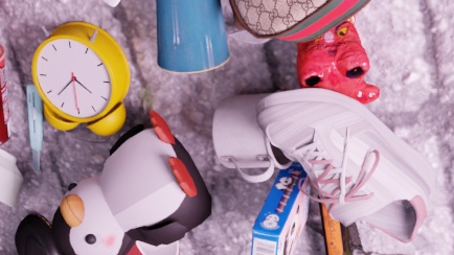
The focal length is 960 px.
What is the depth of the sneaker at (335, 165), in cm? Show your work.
Edges: (269, 94), (421, 225)
Physical span across the view: about 20.3 cm
Span in pixels = sqrt((421 - 269)^2 + (225 - 94)^2) = 201 px
Distance = focal length * physical span / span in pixels = 960 * 20.3 / 201 = 97.0 cm
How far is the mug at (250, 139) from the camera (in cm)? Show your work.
Edges: (232, 96), (261, 182)
Physical span across the view: about 9.8 cm
Span in pixels = sqrt((261 - 232)^2 + (182 - 96)^2) = 91 px
Distance = focal length * physical span / span in pixels = 960 * 9.8 / 91 = 103.4 cm
